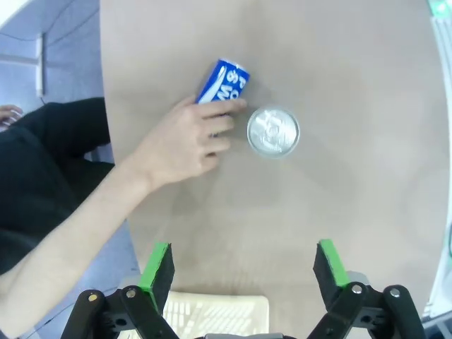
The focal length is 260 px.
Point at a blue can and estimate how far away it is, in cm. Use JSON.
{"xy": [228, 79], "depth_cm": 32.4}
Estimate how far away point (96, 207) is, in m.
0.293
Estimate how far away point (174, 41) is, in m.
0.372
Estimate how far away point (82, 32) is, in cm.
130.6
